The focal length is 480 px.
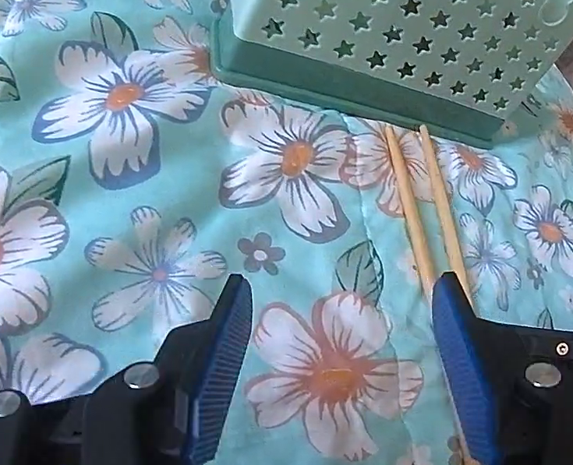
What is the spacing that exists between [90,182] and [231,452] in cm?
10.3

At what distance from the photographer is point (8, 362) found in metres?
0.119

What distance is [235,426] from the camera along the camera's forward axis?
14.4 cm

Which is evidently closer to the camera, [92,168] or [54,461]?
[54,461]

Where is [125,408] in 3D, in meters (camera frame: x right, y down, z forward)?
(-0.028, 0.031, 0.076)

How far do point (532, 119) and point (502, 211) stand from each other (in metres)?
0.116

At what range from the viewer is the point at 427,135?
9.98 inches

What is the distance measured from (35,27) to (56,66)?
0.023m

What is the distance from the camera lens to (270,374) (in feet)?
0.518

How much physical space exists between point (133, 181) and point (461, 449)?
165 millimetres

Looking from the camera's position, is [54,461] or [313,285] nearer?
[54,461]

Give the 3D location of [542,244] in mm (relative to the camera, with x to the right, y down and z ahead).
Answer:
(151, 11, 257)

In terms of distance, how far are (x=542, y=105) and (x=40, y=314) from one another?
380 millimetres

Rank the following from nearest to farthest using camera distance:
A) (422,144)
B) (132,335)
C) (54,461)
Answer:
(54,461) < (132,335) < (422,144)

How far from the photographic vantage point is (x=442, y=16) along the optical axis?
205 mm

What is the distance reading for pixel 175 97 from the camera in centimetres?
19.3

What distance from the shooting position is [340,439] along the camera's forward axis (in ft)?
0.510

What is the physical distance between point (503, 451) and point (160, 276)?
122 mm

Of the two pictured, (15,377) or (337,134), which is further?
(337,134)

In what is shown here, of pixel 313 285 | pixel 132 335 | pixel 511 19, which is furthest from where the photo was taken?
pixel 511 19

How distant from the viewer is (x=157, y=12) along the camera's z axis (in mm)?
213

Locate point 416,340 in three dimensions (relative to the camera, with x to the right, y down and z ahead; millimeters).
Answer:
(53, 46, 191)

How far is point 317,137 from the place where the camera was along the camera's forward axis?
0.220m
